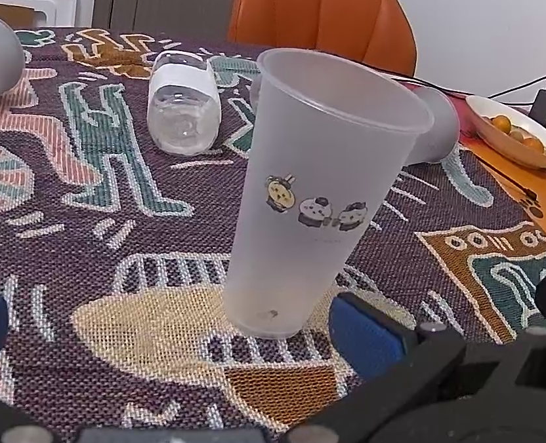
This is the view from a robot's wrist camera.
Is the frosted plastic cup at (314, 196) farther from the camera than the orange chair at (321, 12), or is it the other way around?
orange chair
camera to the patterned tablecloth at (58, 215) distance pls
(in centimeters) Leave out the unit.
31.7
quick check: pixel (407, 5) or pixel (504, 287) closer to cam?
pixel (504, 287)
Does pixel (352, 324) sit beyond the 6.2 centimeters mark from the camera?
Yes
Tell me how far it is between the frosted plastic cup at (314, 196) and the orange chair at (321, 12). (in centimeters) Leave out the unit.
95.3
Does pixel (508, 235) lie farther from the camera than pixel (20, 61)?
Yes
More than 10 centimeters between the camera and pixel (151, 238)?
Yes
